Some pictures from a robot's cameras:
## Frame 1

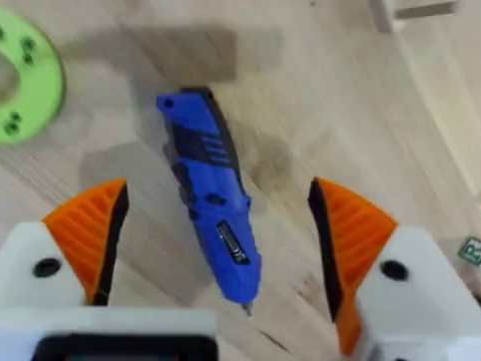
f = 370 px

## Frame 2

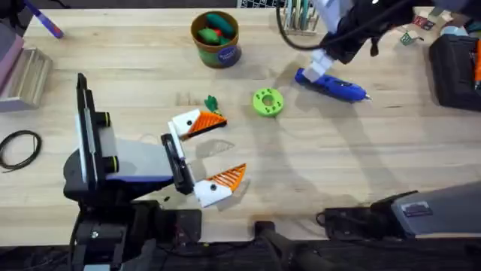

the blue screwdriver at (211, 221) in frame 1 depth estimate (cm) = 30.5
